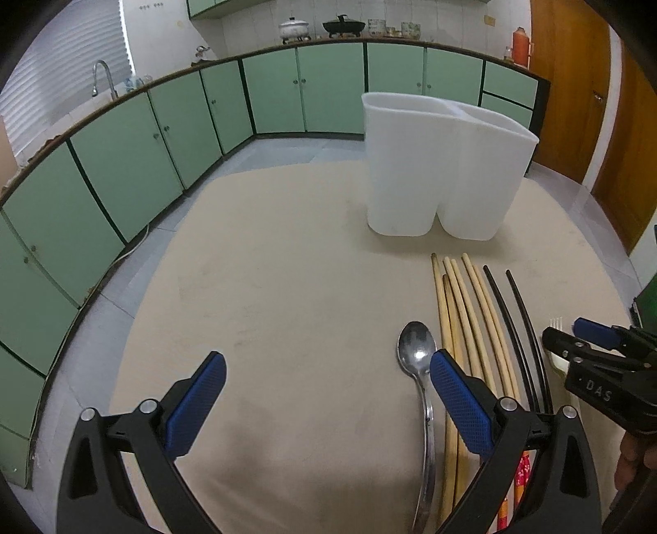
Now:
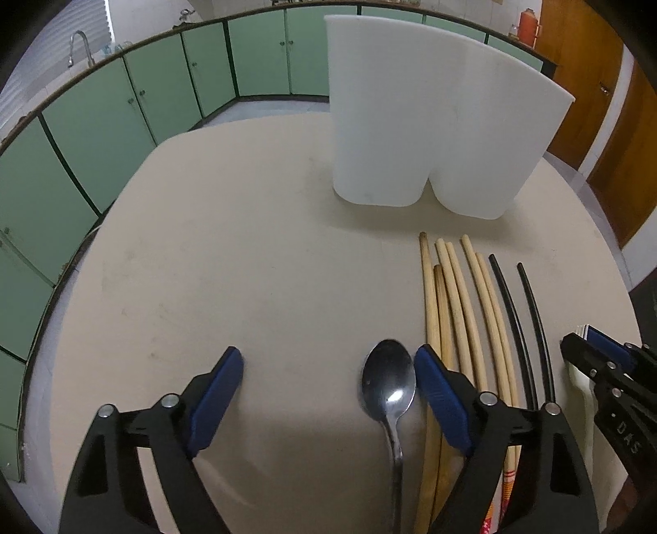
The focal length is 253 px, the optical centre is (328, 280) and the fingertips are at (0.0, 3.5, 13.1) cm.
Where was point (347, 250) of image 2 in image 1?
[381, 268]
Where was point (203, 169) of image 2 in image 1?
[254, 208]
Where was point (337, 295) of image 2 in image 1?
[376, 298]
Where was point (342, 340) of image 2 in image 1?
[382, 326]
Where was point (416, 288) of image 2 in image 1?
[431, 292]
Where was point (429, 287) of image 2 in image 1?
[440, 291]
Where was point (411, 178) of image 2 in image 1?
[423, 215]
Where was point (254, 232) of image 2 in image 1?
[310, 256]
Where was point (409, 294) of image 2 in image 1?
[425, 296]
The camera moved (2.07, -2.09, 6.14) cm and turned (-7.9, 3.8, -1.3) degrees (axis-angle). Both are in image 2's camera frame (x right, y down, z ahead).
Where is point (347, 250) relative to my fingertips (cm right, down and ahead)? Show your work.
Match in image 1: (381, 268)
Lens distortion: too large to triangulate
Depth by eye ≈ 15.1 cm
Right of the camera = (x − centre x) × depth ÷ focal length = (347 − 328) × 15.1 ÷ 253 = 1.1 cm
Down from the camera = (y − centre y) × depth ÷ focal length = (250 − 280) × 15.1 ÷ 253 = -1.8 cm
From the fingertips = (right, down, depth) − fingertips = (1.1, -1.8, 15.1) − (0.0, 3.5, 13.1) = (1.1, -5.3, 2.0) cm
Is that point where the fingertips would close? no
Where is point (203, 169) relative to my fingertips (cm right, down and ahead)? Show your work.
Match in image 1: (254, 208)
Lens distortion: too large to triangulate
Depth by eye ≈ 19.9 cm
Right of the camera ≈ -11.8 cm
Down from the camera ≈ -10.3 cm
From the fingertips = (right, down, depth) − fingertips = (-11.8, -10.3, 19.9) − (0.0, 3.5, 13.1) = (-11.8, -13.8, 6.8) cm
Is that point where the fingertips would close? no
